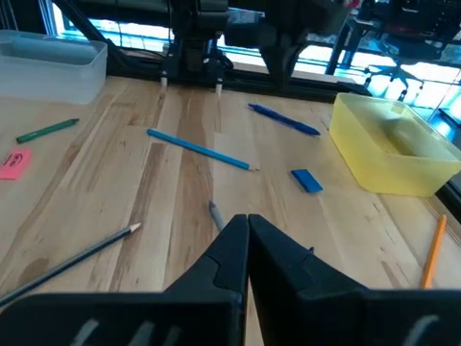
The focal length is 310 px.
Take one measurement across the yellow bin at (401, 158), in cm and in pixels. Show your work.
Real span ≈ 19.6 cm
Edge pixels: (334, 103), (436, 190)
Span in pixels = √((436 − 334)² + (190 − 103)²) = 134 px
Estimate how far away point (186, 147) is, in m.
0.447
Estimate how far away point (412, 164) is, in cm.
39.0
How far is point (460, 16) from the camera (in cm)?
195.7
